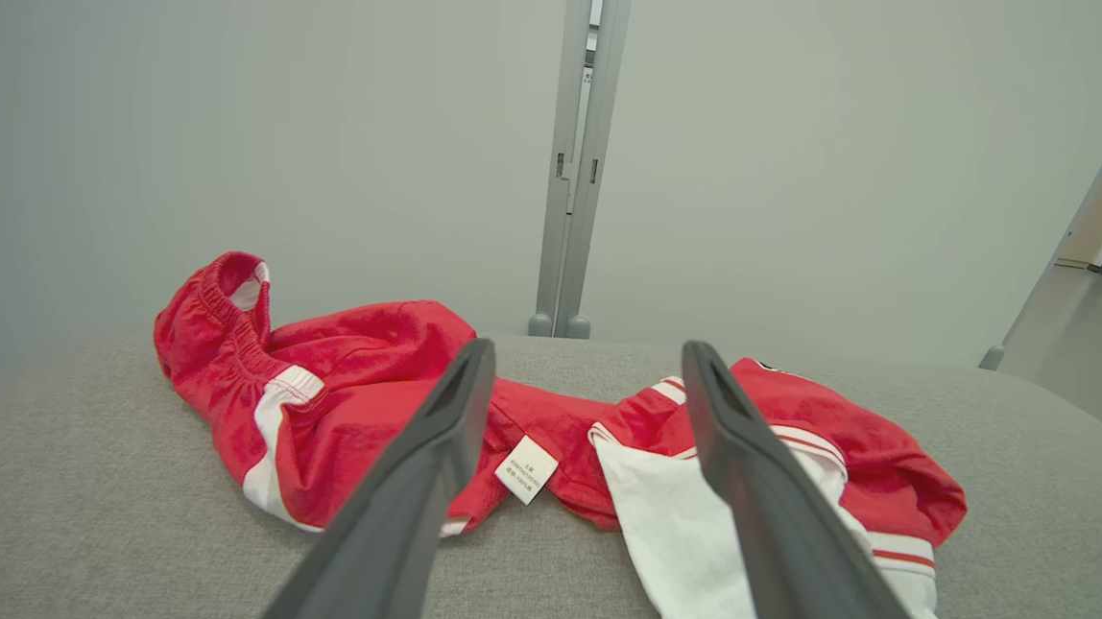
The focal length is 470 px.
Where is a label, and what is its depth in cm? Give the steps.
Location: (524, 471)
Opposite edges: (509, 490), (542, 450)
Size in pixels = √((542 - 509)² + (490 - 450)²) = 52 px
Actual size ≈ 2.9 cm
Distance = focal length · actual size / size in pixels = 470 · 2.9 / 52 = 26.2 cm
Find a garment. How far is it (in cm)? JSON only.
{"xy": [887, 488], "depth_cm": 27.7}
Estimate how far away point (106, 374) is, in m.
0.334
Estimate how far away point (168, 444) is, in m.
0.279
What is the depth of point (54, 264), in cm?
65.5
